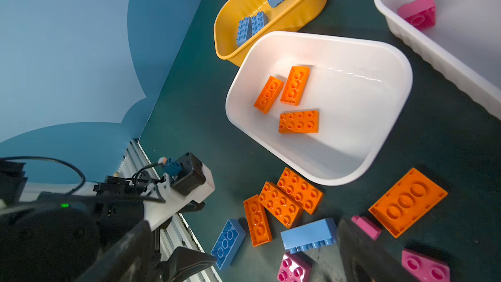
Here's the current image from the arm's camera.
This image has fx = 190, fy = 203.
[request] Within the frame, could more equal-width items be lined up side by side to the right of the small pink brick seen at column 432, row 271 than to its left?
[reply] no
[request] A tight bounding box around the small pink brick seen at column 432, row 271 must grow to also include the blue rectangular brick seen at column 316, row 234. Which side edge has to be pushed outward, the left or right one?
[reply] left
